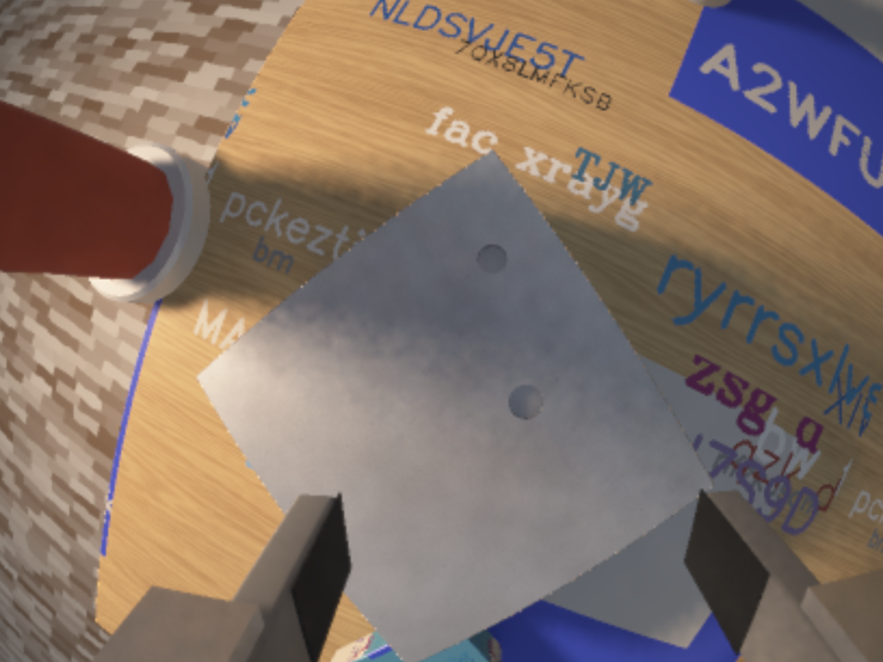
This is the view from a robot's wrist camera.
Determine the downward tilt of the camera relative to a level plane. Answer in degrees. 83 deg
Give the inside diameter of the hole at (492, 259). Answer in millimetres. 9 millimeters
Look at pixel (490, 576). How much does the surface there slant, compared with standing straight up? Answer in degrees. 90 deg
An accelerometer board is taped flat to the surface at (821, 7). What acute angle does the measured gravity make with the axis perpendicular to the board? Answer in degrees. 0 deg
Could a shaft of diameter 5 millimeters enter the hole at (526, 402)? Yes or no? yes
